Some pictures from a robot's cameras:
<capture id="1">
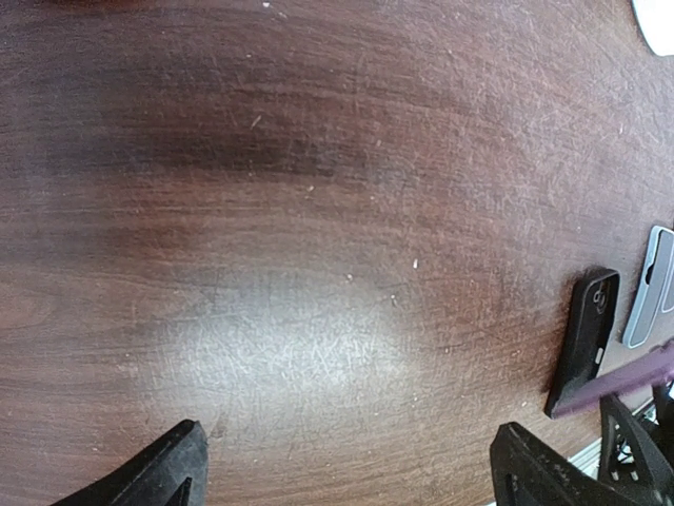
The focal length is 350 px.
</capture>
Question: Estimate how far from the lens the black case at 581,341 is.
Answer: approx. 27.3 cm

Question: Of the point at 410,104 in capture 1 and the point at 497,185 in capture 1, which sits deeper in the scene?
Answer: the point at 497,185 in capture 1

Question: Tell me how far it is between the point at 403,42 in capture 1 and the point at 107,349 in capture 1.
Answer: approx. 21.3 cm

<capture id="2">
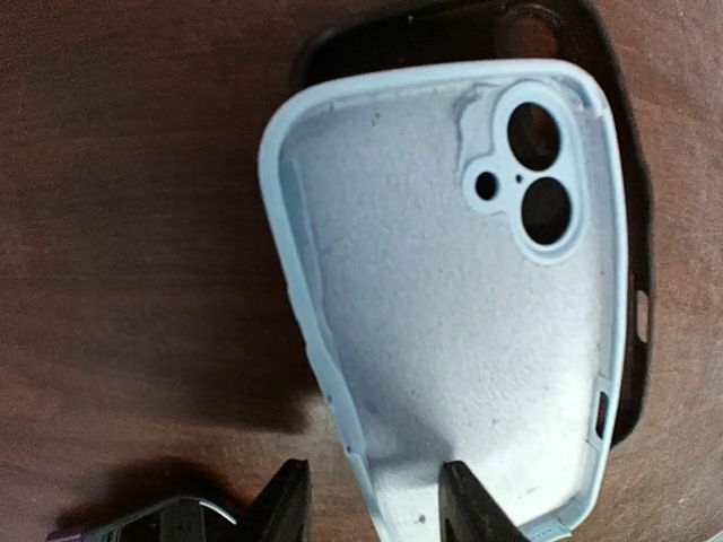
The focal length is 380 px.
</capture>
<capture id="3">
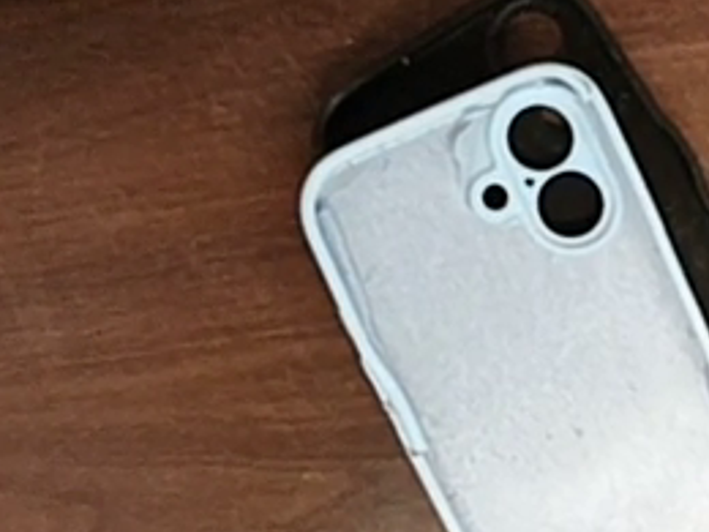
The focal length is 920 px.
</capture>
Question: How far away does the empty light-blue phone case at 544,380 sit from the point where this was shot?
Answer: approx. 21.1 cm

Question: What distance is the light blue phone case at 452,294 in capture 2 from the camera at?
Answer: approx. 7.7 cm

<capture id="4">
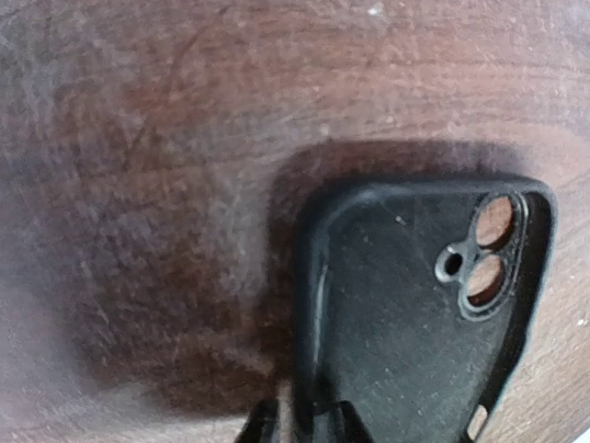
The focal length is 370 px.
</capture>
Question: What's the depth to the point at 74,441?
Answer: approx. 8.4 cm

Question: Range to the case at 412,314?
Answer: approx. 9.3 cm

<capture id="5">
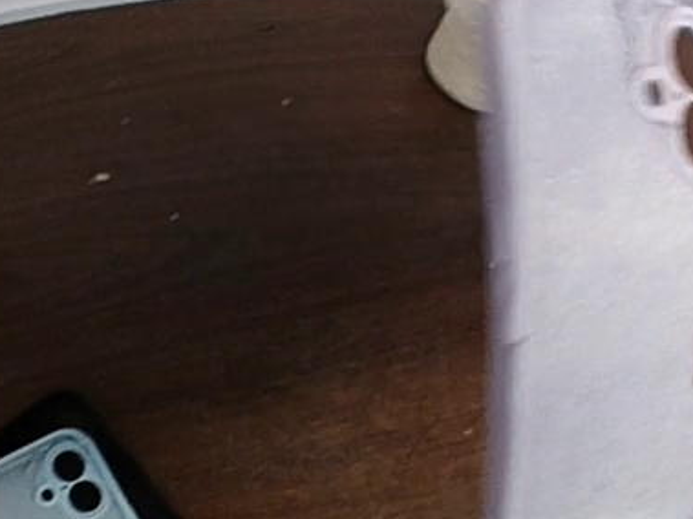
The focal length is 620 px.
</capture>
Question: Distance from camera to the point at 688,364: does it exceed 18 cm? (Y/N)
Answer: N

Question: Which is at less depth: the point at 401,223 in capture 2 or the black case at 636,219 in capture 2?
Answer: the point at 401,223 in capture 2

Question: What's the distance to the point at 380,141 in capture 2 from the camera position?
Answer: approx. 6.7 cm

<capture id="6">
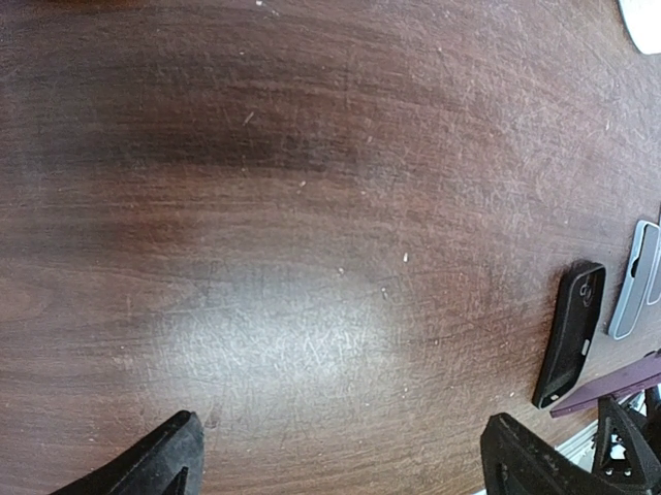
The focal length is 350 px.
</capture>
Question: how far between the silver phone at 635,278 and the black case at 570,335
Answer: approx. 14.6 cm

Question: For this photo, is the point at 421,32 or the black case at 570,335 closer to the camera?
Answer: the point at 421,32

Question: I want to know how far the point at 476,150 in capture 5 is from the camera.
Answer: approx. 44.3 cm

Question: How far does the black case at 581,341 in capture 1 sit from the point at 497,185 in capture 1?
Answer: approx. 18.8 cm

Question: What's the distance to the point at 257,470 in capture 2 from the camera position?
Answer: approx. 10.8 cm

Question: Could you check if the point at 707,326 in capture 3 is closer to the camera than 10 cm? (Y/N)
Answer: N

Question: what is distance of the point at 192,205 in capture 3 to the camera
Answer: approx. 23.4 cm

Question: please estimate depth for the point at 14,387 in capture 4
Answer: approx. 7.4 cm

